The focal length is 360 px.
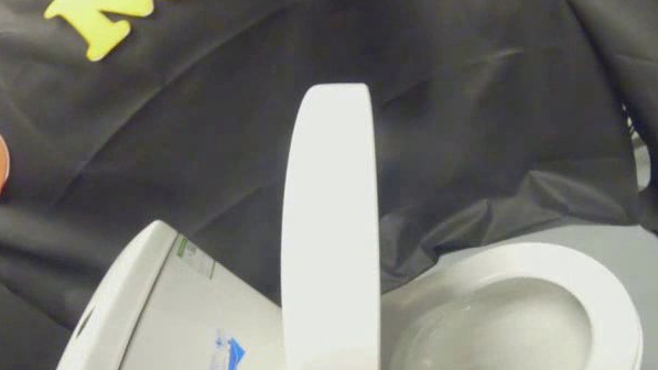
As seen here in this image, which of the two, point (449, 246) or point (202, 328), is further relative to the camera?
point (449, 246)

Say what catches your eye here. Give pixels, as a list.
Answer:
- single toilet lid [330,245]

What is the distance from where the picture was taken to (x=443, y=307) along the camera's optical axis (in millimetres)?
431

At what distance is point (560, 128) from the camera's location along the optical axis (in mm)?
820

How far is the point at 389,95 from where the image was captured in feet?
2.878

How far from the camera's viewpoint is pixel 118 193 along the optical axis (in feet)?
2.802

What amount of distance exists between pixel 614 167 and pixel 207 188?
3.814ft

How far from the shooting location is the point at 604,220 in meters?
0.837

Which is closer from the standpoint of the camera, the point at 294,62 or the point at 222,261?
the point at 294,62

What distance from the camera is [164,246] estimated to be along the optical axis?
1.474 ft

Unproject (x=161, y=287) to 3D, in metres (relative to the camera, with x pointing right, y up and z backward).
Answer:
(-0.212, -0.131, -0.389)

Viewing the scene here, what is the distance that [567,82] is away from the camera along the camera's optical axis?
72.9 centimetres

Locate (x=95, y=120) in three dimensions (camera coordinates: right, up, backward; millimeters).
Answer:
(-599, 237, -753)

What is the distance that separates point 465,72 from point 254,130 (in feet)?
1.822

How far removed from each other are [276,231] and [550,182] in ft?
2.767

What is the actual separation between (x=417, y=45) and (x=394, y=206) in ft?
1.762

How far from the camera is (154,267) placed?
0.406m
